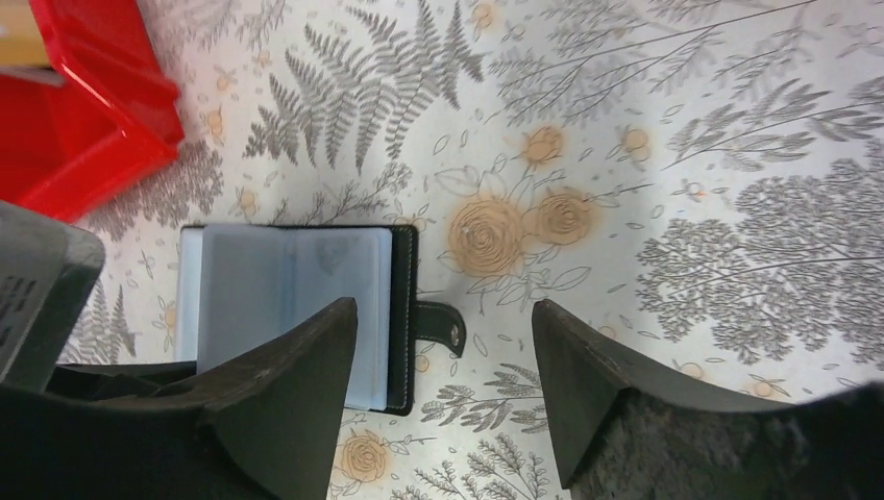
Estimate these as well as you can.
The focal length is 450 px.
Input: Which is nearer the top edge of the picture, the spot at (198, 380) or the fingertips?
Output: The fingertips are closer to the top edge than the spot at (198, 380).
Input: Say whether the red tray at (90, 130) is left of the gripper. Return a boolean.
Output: True
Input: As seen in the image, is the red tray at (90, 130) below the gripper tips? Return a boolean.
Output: False.
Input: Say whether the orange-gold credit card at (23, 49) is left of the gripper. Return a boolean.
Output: True
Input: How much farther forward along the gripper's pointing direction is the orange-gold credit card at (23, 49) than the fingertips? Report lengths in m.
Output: Along the tool axis, the orange-gold credit card at (23, 49) sits beyond the tool tip by 0.20m.
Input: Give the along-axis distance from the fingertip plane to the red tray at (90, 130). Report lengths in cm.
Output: The forward offset of the red tray at (90, 130) from the gripper's fingertips along the gripper's axis is 19cm.
